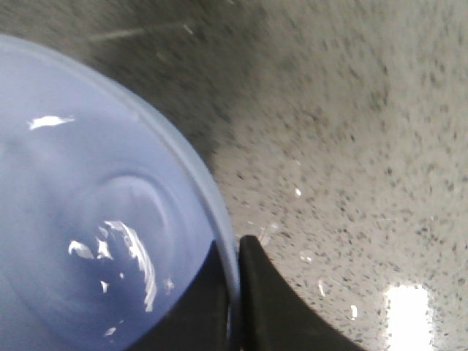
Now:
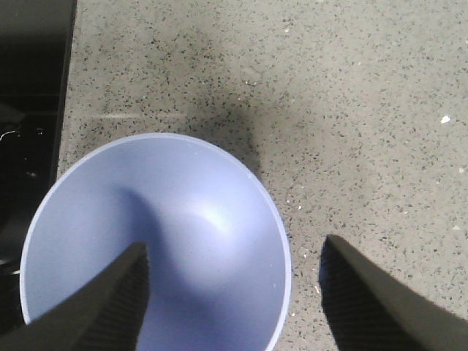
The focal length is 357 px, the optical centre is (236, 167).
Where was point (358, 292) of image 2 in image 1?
on the gripper
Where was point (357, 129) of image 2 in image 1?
[382, 65]
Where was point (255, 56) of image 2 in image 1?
out of view
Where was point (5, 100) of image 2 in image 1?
out of view
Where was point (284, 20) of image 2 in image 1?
out of view
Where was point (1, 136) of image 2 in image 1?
out of view
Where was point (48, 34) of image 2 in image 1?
out of view
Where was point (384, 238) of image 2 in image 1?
[423, 230]
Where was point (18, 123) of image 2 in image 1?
out of view
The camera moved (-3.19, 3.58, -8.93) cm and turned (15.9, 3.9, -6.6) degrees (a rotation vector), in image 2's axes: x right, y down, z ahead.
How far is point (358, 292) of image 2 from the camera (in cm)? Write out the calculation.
Same point in image 1: it moves with the camera, so can't triangulate
Depth ≈ 8.7 cm
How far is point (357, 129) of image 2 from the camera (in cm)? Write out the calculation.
Same point in image 1: (382, 65)
Lens distortion: small
Corrected for the turn = (382, 65) rotated by (-15.9, -3.9, 6.6) degrees = (355, 183)
Parallax in y = 183 − 129 = 54 px
Pixels from centre = 183 − 167 = 16 px
Depth = (focal length × move down − pixels from centre × move ahead) / parallax = (357 × 3.58 − 16 × (-8.93)) / 54 = (1278.06 − (-142.88)) / 54 = 1420.94 / 54 = 26.3 cm
